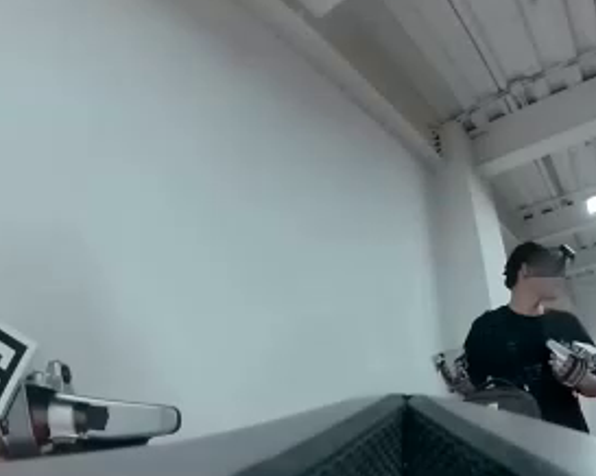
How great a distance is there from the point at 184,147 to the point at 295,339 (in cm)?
64.8

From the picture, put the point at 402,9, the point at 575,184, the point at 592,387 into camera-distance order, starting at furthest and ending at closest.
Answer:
the point at 575,184, the point at 402,9, the point at 592,387

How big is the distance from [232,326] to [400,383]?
30.17 inches

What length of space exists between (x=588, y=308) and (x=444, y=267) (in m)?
4.51

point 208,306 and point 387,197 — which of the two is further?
point 387,197

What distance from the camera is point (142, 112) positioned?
0.90 m

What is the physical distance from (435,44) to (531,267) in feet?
4.67

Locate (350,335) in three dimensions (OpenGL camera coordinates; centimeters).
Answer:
(17.7, -35.1, -115.8)

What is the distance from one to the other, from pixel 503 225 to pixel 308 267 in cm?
277.8

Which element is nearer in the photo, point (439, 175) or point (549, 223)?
point (439, 175)

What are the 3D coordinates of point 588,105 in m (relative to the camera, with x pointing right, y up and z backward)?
(1.817, 0.906, -1.499)

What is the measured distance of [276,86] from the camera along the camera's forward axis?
4.273 feet

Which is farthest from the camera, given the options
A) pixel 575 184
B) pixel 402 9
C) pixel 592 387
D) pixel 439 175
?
pixel 575 184

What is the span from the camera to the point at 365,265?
134.4 centimetres

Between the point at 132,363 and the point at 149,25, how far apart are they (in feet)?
3.19

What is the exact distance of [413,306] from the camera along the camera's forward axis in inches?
58.03

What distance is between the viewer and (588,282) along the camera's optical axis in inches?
160.32

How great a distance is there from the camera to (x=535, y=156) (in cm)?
185.5

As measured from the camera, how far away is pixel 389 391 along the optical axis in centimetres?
117.7

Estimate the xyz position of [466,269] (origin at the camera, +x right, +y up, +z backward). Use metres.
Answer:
(0.937, -0.185, -1.686)

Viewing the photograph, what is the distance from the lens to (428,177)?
81.31 inches

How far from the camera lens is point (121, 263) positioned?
76.9 centimetres
